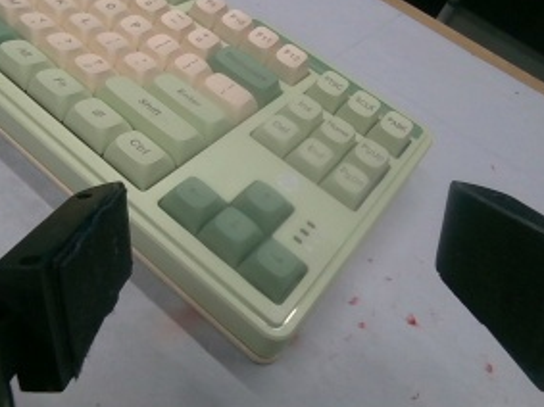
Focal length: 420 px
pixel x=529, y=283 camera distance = 3.0 in
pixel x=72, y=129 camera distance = 6.4 in
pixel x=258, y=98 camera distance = 7.9 in
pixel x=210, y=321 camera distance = 5.9 in
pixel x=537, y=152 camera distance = 12.7 in
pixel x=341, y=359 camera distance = 6.4 in
